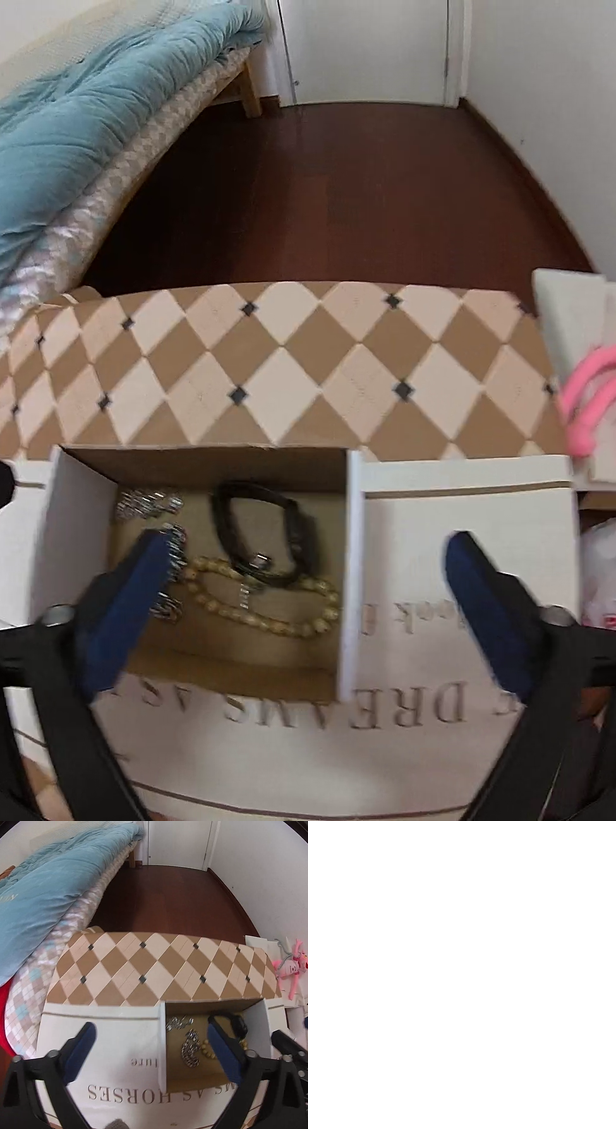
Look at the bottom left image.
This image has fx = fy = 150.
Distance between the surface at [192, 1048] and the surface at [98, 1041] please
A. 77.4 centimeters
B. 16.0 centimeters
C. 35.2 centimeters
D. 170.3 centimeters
B

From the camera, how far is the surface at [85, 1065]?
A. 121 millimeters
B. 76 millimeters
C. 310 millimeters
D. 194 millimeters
D

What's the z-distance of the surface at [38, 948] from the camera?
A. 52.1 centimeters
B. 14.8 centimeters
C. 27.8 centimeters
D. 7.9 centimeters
C

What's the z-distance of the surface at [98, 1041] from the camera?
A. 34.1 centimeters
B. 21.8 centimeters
B

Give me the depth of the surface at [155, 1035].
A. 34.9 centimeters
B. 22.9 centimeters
B

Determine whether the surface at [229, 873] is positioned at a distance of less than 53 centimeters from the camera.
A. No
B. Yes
A

